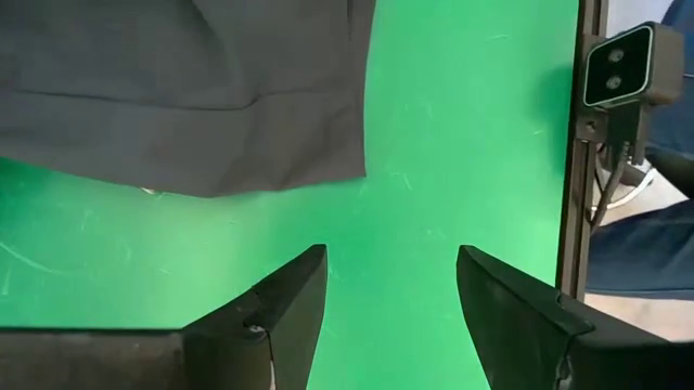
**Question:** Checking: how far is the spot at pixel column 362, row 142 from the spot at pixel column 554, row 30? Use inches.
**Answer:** 6.6 in.

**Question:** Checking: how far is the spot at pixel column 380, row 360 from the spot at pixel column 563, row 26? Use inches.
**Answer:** 10.5 in.

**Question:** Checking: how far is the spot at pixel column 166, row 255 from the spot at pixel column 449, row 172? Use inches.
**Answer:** 7.0 in.

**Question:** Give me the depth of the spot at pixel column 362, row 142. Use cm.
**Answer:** 21.9 cm.

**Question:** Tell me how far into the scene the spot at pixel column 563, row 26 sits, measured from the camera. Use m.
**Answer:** 0.251 m.

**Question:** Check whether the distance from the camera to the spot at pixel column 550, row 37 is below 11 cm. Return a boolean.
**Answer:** False

